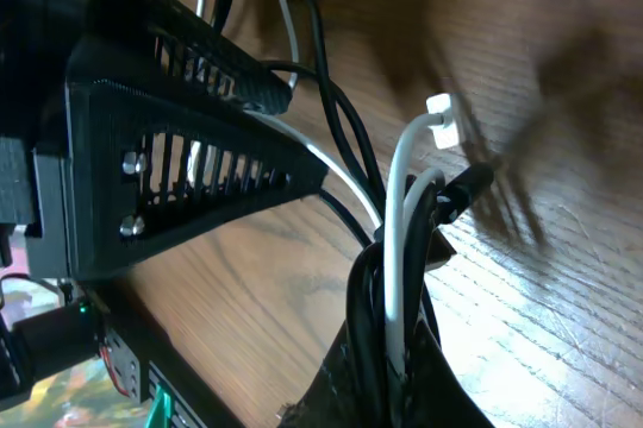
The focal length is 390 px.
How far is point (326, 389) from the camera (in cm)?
6.1
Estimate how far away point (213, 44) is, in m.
0.162
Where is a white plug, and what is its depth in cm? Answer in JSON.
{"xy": [443, 101], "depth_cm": 15.6}
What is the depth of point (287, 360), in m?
0.262
